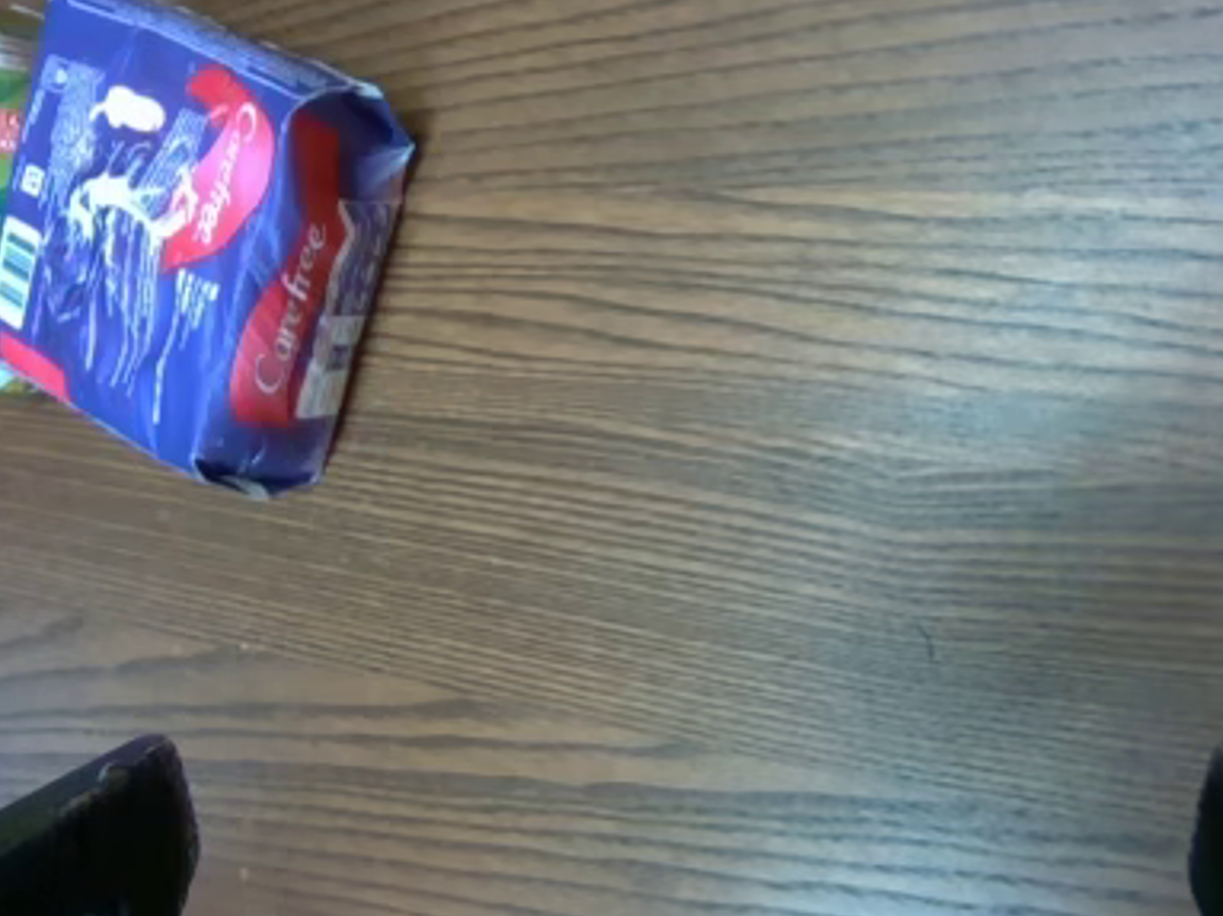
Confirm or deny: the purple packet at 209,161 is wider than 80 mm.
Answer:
Yes.
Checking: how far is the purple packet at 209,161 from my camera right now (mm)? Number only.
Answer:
294
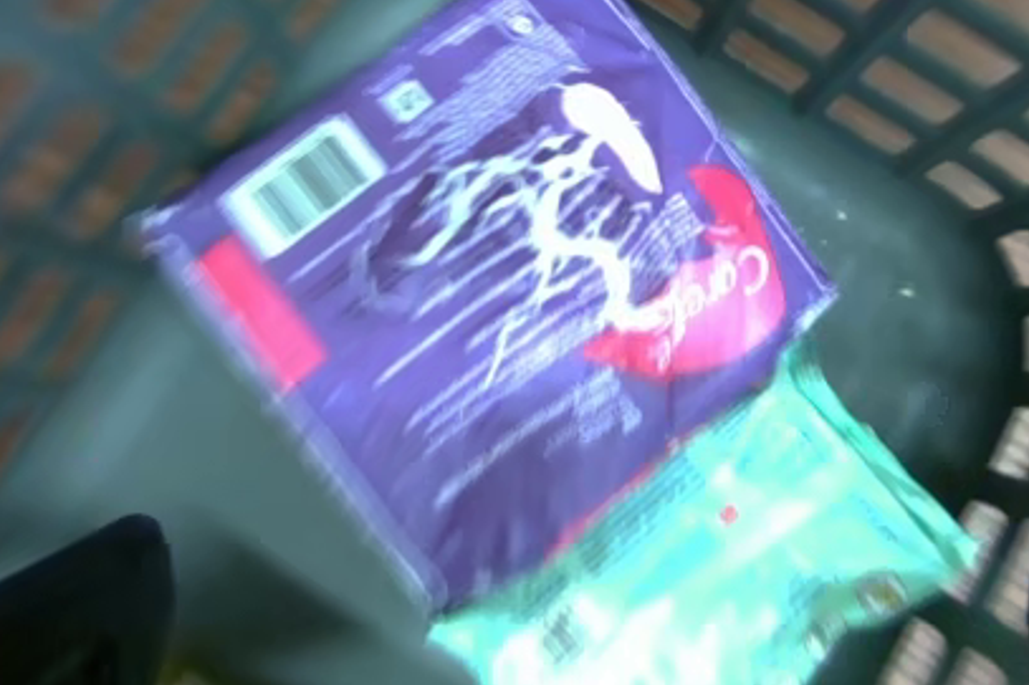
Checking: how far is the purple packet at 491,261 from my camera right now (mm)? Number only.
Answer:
185
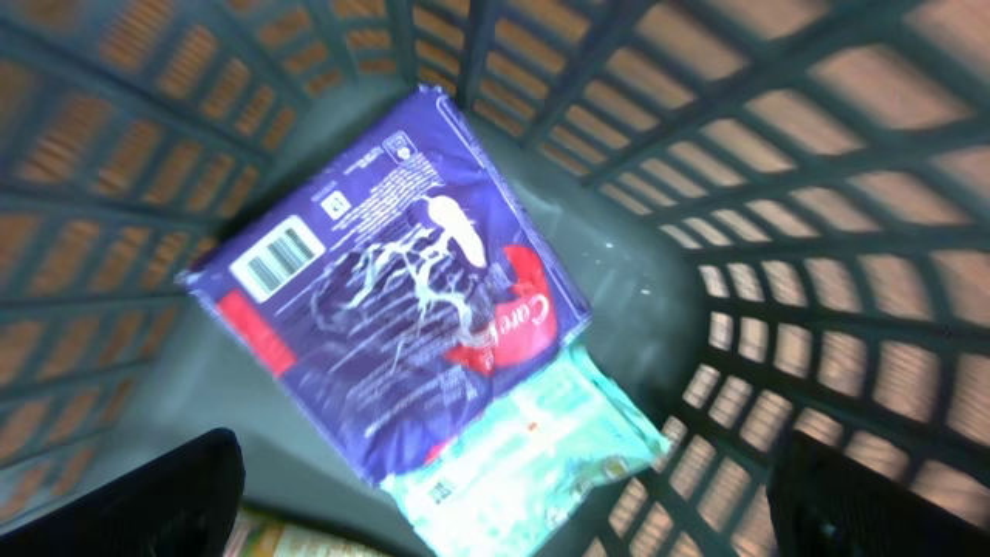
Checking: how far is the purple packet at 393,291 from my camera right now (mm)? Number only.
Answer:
194
